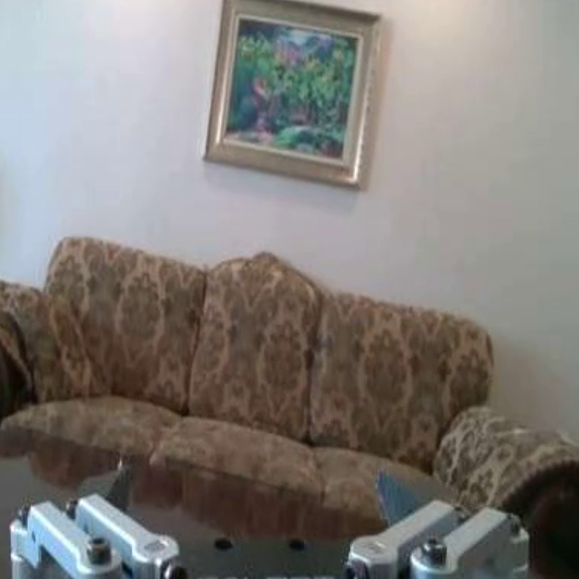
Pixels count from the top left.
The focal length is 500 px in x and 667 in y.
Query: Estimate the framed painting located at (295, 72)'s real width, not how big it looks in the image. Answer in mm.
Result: Around 775 millimeters across.
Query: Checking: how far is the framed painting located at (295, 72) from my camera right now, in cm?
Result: The depth is 251.3 centimeters.
